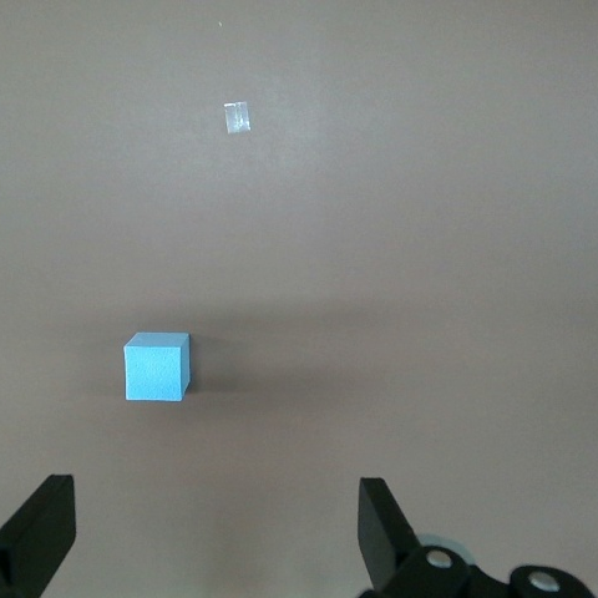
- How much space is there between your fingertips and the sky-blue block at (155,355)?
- 34.9 cm
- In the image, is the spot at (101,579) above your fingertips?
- no
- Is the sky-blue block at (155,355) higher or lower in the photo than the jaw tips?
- higher
